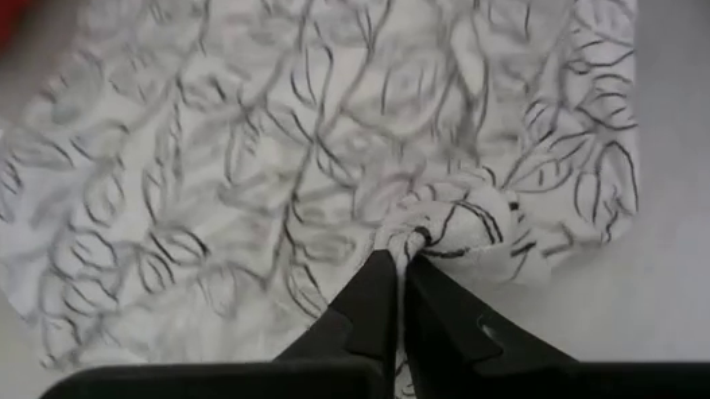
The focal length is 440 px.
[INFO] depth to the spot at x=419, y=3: 28.7 centimeters
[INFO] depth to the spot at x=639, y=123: 25.7 centimeters
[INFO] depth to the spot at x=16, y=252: 27.7 centimeters
